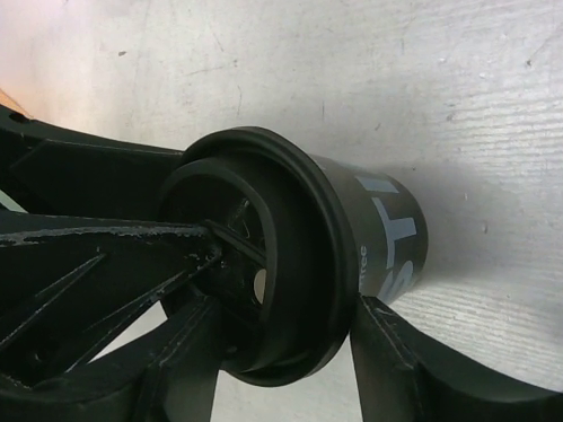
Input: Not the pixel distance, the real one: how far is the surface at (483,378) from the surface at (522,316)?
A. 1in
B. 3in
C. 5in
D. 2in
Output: C. 5in
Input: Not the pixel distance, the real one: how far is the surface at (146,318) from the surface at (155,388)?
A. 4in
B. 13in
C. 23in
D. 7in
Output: B. 13in
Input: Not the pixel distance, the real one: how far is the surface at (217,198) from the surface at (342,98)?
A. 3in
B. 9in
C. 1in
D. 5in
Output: D. 5in
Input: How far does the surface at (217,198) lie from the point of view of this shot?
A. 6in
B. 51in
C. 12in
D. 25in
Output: A. 6in
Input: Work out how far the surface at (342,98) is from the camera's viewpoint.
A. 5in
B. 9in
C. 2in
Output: B. 9in
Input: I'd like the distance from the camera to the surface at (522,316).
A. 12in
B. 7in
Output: B. 7in
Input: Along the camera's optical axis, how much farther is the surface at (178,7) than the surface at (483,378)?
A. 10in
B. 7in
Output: A. 10in
